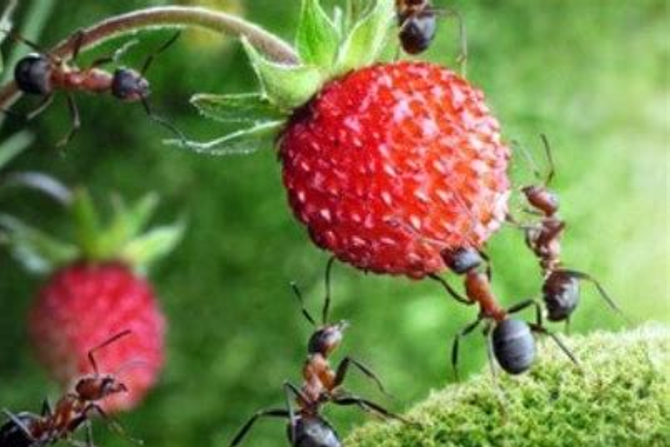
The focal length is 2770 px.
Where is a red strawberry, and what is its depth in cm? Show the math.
Pixel: (395, 167)
Edges: (284, 162), (505, 172)
Span in the image = √((505 - 284)² + (172 - 162)²) = 221 px
Actual span ≈ 1.2 cm
Depth = focal length × actual span / span in the image = 2770 × 1.2 / 221 = 15.0 cm
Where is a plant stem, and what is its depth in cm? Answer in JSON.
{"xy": [162, 20], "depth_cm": 14.5}
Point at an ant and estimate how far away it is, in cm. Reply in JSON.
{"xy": [317, 392], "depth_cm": 14.3}
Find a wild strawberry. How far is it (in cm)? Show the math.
Pixel: (97, 297)
Edges: (77, 194), (117, 409)
Span in the image = √((117 - 77)² + (409 - 194)²) = 219 px
Actual span ≈ 1.5 cm
Depth = focal length × actual span / span in the image = 2770 × 1.5 / 219 = 19.0 cm
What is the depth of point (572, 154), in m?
0.221
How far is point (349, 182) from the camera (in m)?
0.145
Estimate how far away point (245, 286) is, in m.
0.220
